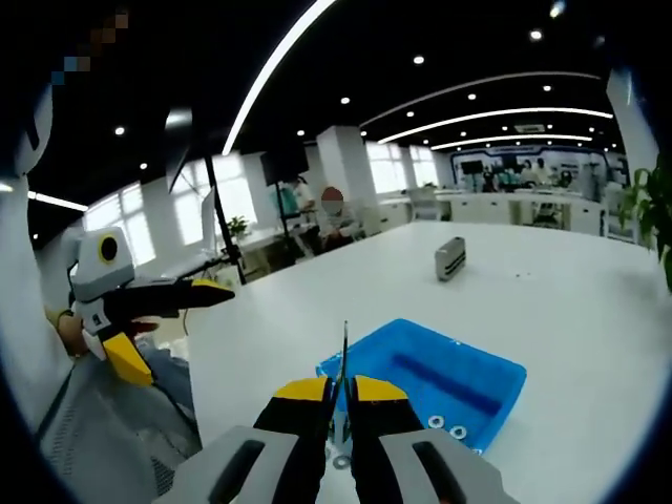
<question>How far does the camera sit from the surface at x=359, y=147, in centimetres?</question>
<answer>391.2 cm.</answer>
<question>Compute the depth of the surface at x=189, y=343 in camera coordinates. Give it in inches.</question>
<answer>14.8 in.</answer>
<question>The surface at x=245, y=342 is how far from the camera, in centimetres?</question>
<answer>35.9 cm.</answer>
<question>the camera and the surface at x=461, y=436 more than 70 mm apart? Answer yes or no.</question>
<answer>Yes.</answer>
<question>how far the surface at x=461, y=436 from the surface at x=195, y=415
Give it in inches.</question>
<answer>11.9 in.</answer>
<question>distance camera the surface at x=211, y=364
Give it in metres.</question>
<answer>0.302 m.</answer>
